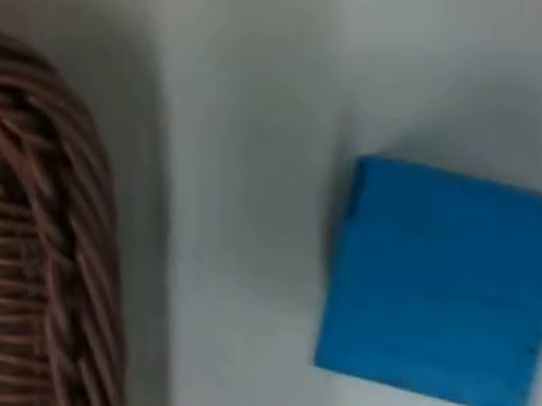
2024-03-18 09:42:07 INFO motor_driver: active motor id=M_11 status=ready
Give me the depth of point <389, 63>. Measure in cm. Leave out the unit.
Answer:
25.6
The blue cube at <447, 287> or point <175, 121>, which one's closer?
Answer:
blue cube at <447, 287>
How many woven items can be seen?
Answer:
There is one woven item in view.
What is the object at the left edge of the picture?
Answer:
It is part of a brown wicker basket.
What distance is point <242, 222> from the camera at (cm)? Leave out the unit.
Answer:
26.5
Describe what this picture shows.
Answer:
A blue block sits on a pale surface with part of a brown woven basket to its left.
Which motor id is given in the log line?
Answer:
M_11
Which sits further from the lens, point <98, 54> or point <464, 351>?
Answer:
point <98, 54>
